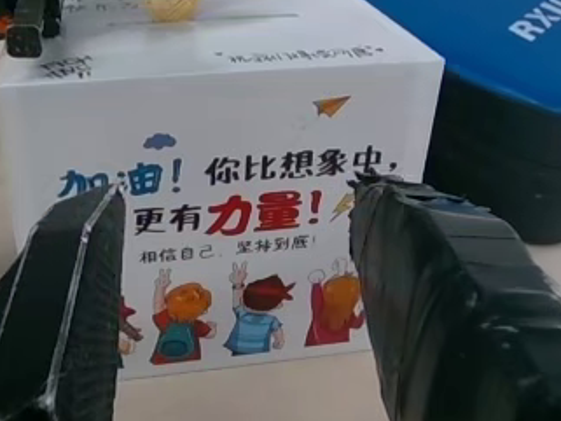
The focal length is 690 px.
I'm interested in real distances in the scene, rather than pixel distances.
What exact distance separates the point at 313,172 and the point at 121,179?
74 millimetres

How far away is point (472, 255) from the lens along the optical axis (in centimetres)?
7.7

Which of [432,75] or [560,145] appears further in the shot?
[560,145]

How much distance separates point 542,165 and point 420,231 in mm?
314

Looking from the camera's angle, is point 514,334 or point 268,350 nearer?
point 514,334

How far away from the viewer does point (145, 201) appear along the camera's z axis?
252 mm

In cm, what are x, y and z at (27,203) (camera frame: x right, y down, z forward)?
(-8.9, -0.2, 23.4)

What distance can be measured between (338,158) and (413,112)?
0.110 ft

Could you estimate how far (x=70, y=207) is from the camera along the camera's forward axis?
8.6cm

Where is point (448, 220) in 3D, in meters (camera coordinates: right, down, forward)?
(0.019, 0.001, 0.083)

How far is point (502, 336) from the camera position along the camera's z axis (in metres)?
0.068

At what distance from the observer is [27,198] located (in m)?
0.232

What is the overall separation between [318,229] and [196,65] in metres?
0.086

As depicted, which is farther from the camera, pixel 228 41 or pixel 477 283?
pixel 228 41

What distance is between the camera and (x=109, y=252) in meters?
0.088

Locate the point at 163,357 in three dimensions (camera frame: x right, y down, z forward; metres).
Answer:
(-0.050, 0.062, 0.295)

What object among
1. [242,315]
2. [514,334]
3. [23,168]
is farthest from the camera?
[242,315]

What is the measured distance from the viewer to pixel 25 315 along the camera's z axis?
2.60 inches

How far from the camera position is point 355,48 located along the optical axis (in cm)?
26.6

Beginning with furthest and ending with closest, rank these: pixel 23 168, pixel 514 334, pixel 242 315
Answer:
pixel 242 315 > pixel 23 168 > pixel 514 334

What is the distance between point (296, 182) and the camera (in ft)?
0.882

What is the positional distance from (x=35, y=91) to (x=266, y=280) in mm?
124

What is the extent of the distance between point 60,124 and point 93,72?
0.069 ft
